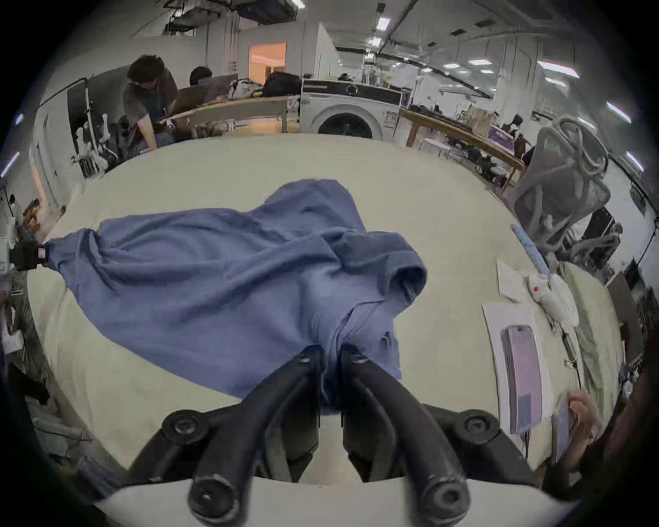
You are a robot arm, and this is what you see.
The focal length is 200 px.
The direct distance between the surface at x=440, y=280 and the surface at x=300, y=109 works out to 121 cm.
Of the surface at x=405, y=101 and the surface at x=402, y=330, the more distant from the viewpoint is the surface at x=405, y=101.
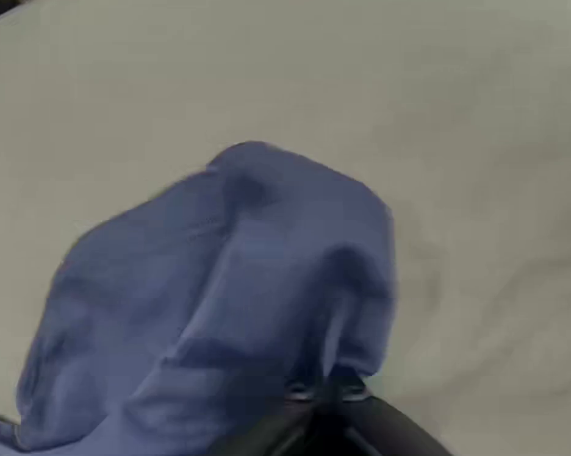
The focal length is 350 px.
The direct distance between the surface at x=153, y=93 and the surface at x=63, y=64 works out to 17 cm.
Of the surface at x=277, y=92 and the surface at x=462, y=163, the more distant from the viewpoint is the surface at x=277, y=92.
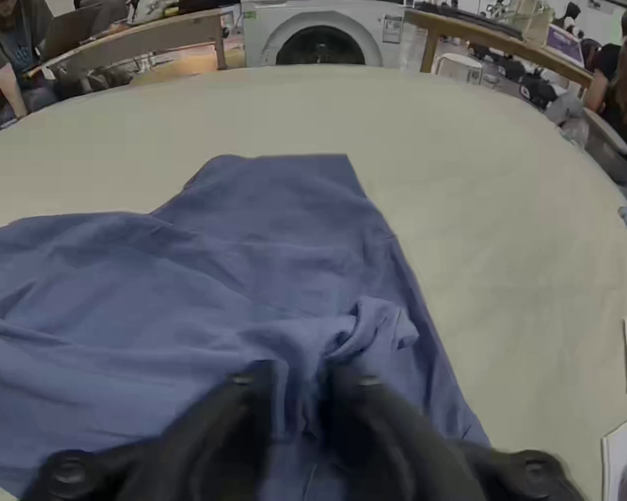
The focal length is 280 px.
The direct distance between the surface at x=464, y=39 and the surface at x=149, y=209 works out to 117 cm.
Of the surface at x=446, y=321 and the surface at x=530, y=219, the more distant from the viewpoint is the surface at x=530, y=219.
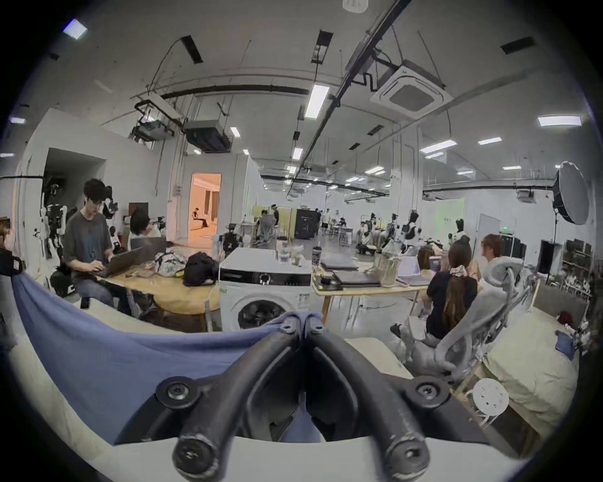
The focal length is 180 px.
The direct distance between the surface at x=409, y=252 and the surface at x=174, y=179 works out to 703 cm.
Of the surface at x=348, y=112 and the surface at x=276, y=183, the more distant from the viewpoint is the surface at x=276, y=183.
